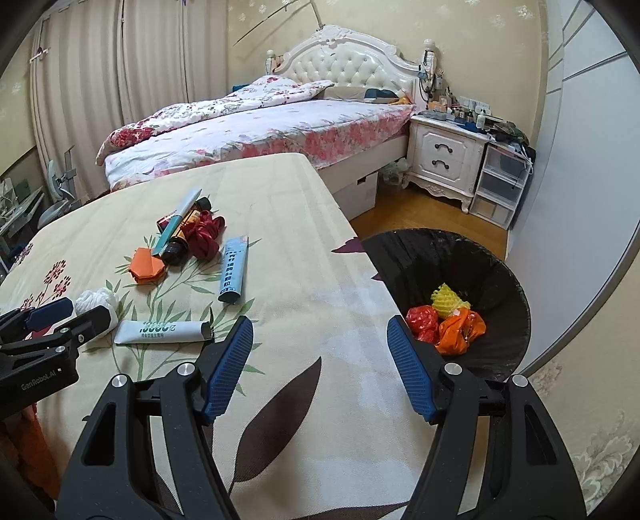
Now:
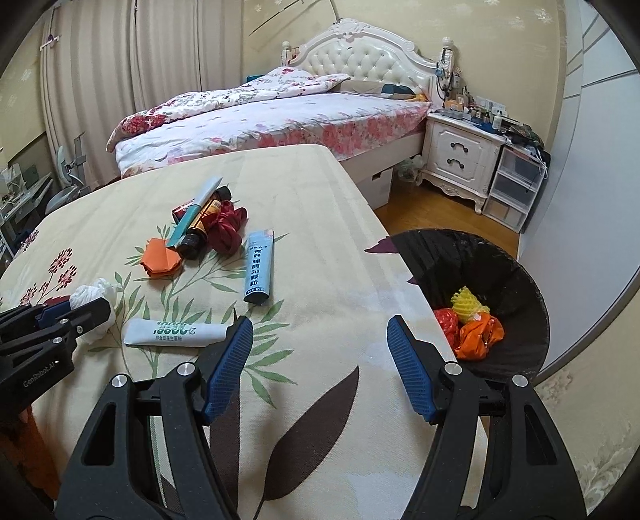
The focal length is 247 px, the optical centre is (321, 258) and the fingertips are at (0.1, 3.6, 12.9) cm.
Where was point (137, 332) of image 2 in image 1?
[126, 332]
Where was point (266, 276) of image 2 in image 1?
[238, 277]
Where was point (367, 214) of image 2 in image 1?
[337, 218]
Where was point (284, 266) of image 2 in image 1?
[256, 268]
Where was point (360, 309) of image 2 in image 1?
[324, 305]
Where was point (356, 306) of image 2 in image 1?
[321, 302]
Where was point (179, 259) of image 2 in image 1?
[163, 266]
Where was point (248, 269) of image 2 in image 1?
[223, 272]
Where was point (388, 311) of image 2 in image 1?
[351, 306]
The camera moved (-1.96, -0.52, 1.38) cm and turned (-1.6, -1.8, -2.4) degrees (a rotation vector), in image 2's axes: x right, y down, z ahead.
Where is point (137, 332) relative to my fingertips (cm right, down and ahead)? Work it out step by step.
Same point in image 1: (126, 332)
Lens distortion: too large to triangulate
Estimated depth ≈ 13.7 cm
Right of the camera ≈ -13.4 cm
Down from the camera ≈ 5.4 cm
Offset = (right, down, depth) - fingertips = (-13.4, 5.4, 13.7) - (0.1, 3.6, 12.9) = (-13.5, 1.8, 0.8) cm
Between the fingers? no
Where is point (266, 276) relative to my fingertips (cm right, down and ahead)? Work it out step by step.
Same point in image 1: (238, 277)
Lens distortion: too large to triangulate
Estimated depth ≈ 17.0 cm
Right of the camera = (x - centre x) × depth / focal length = (266 - 321) × 17.0 / 247 = -3.8 cm
Down from the camera = (y - centre y) × depth / focal length = (276 - 258) × 17.0 / 247 = 1.2 cm
Offset = (right, down, depth) - fingertips = (-3.8, 1.2, 17.0) - (0.1, 3.6, 12.9) = (-3.9, -2.4, 4.1) cm
Between the fingers? no
